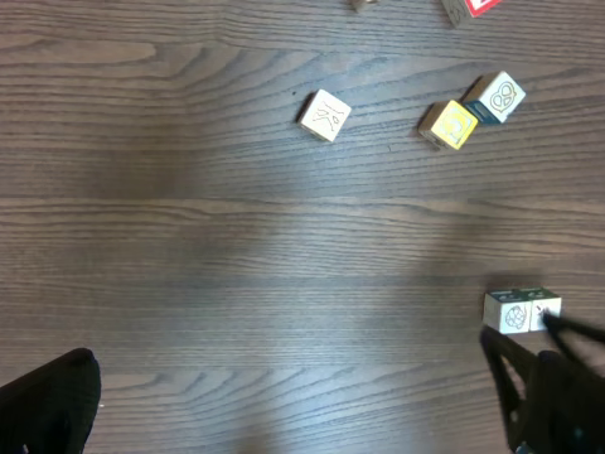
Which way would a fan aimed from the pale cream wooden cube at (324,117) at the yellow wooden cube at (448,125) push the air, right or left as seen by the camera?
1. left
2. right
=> 2
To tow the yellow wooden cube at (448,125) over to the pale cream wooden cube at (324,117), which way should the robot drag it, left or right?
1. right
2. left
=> 2
